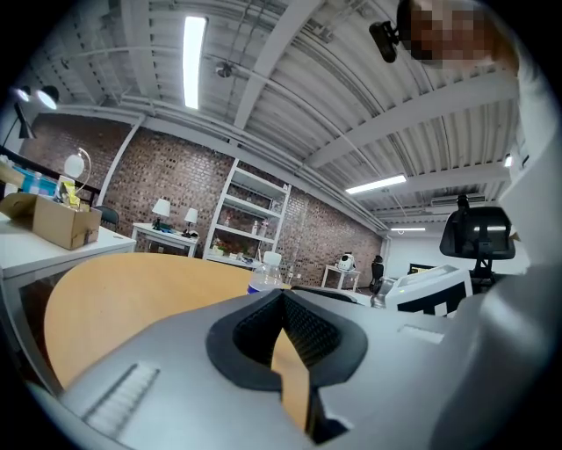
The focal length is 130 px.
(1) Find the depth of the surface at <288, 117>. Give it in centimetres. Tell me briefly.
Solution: The distance between the lens and the surface at <288, 117> is 181.2 centimetres.
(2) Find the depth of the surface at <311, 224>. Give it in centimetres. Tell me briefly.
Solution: The distance between the lens and the surface at <311, 224> is 316.0 centimetres.
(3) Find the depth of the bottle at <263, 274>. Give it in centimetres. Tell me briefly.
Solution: The distance between the lens and the bottle at <263, 274> is 22.5 centimetres.
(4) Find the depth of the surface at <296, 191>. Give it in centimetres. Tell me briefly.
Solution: The distance between the lens and the surface at <296, 191> is 297.8 centimetres.
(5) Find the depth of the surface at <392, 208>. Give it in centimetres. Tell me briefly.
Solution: The distance between the lens and the surface at <392, 208> is 354.4 centimetres.
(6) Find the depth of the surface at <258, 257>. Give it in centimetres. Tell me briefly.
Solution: The distance between the lens and the surface at <258, 257> is 241.7 centimetres.
